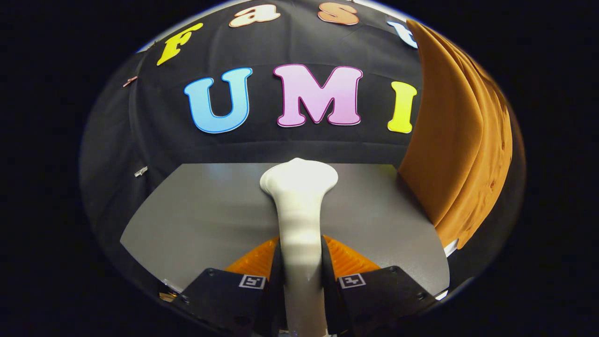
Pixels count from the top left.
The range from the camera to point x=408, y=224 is 16.4cm.
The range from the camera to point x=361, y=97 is 51.5cm.
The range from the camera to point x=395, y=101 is 51.7cm.
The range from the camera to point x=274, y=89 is 50.1cm.
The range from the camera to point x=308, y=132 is 62.0cm.
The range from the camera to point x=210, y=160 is 66.4cm.
